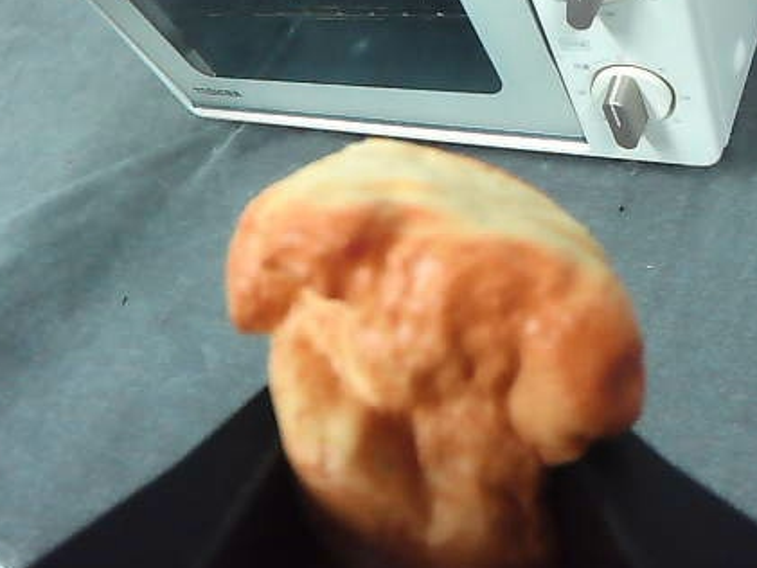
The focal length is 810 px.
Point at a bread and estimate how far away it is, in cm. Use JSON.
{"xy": [448, 320], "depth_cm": 7.8}
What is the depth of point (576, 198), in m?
0.43
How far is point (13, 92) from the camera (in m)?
0.74
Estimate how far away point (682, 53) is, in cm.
32.7
